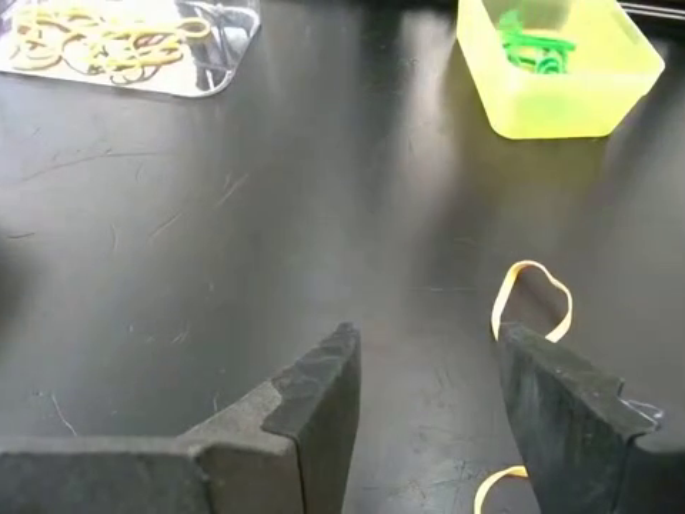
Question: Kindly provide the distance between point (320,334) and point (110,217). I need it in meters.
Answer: 0.169 meters

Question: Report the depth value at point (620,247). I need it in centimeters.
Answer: 31.0 centimeters

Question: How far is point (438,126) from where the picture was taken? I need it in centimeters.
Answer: 38.2 centimeters

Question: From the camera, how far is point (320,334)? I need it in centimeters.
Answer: 27.8 centimeters

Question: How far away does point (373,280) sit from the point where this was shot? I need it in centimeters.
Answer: 29.8 centimeters

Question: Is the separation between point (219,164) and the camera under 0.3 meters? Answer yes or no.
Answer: no

